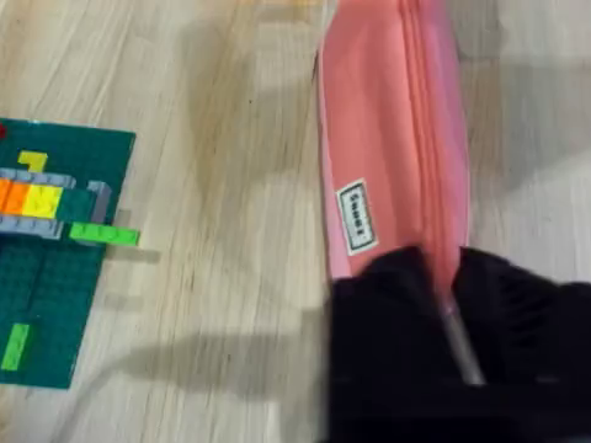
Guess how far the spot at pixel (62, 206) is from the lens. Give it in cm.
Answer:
23.0 centimeters
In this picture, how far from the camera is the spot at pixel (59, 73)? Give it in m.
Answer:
0.324 meters
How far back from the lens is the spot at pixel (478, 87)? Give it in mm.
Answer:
316 millimeters
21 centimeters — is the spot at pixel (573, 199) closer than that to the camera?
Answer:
nope
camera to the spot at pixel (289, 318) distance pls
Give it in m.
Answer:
0.267 meters
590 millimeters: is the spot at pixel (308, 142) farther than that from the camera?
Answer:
nope
